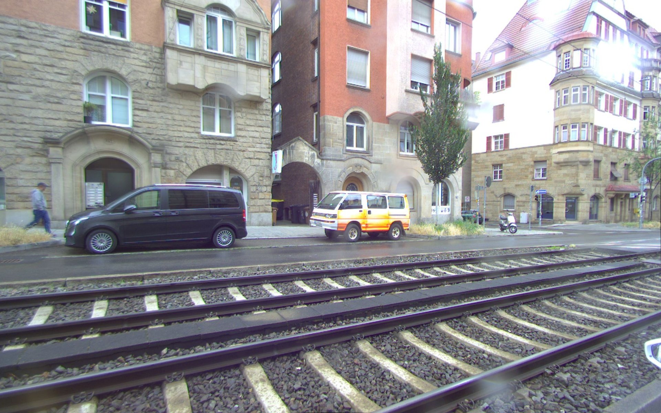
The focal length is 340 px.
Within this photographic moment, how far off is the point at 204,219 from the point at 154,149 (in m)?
5.22

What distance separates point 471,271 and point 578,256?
16.8 feet

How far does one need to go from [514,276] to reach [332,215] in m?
7.01

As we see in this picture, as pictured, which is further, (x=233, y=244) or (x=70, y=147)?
(x=70, y=147)

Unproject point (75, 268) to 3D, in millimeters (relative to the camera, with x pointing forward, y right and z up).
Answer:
(6826, -5177, -1156)

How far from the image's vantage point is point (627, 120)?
37.2 m

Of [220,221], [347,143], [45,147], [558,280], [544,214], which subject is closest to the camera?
[558,280]

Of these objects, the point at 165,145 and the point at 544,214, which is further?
the point at 544,214

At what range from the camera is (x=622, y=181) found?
3718 centimetres

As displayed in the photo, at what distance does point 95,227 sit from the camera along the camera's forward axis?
8958 millimetres

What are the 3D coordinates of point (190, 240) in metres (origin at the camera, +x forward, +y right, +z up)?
(11.51, -4.85, -1.02)

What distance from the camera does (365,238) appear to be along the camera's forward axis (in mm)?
13810

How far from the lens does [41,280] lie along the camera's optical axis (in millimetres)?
12034

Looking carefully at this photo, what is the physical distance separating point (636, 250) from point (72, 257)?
57.9 ft

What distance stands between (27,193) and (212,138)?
261 inches

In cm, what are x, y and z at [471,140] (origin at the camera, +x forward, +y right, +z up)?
(4117, 1677, 797)

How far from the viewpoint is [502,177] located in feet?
124

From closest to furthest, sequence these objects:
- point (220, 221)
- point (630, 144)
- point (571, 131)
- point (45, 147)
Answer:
point (220, 221), point (45, 147), point (571, 131), point (630, 144)

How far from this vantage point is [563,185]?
3249 cm

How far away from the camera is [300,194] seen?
20.3m

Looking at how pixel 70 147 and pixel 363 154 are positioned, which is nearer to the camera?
pixel 70 147

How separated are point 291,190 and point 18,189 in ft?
41.9

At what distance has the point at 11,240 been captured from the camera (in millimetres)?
9123
